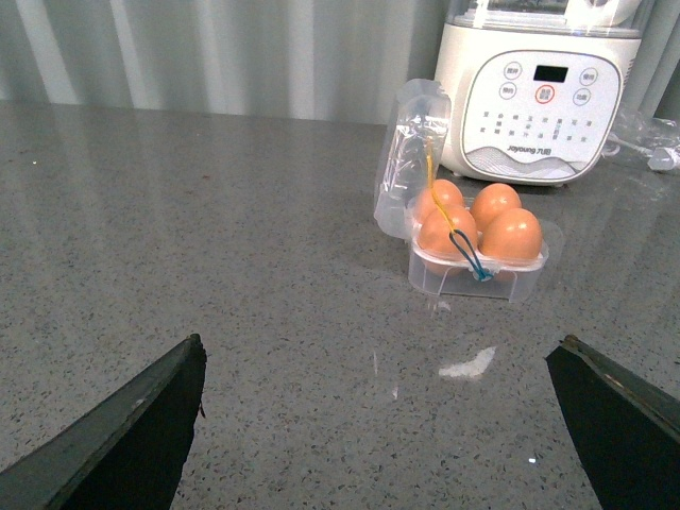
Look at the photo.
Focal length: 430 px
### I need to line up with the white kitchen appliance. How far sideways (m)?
Should be 0.191 m right.

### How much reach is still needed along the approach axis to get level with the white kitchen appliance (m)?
The white kitchen appliance is 0.395 m ahead.

